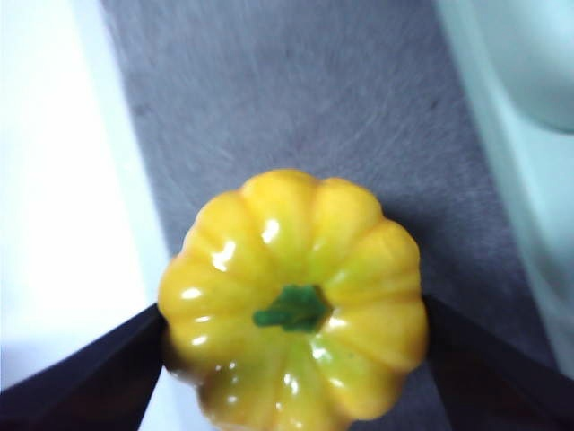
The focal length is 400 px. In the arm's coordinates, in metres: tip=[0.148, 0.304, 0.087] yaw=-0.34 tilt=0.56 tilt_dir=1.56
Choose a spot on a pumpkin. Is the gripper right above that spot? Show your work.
Pumpkin: pixel (296, 296)
Going straight down, the gripper lands at: (297, 311)
Offset right in the picture ≈ 0.004 m
Offset up in the picture ≈ 0.006 m
Picture right, in the arm's axes = (cos(yaw), sin(yaw)) = (cos(-0.34), sin(-0.34)) = (0.943, -0.333)
Picture up, in the arm's axes = (-sin(yaw), cos(yaw)) = (0.333, 0.943)
Move = offset right * picture right + offset up * picture up = 0.004 * (0.943, -0.333) + 0.006 * (0.333, 0.943) = (0.006, 0.004) m
Target = tip + move = (0.148, 0.304) + (0.006, 0.004) = (0.154, 0.308) m
Length of the move = sqrt(0.006^2 + 0.004^2) = 0.007 m
Lined up (within 0.02 m)? 0.007 < 0.02, so yes
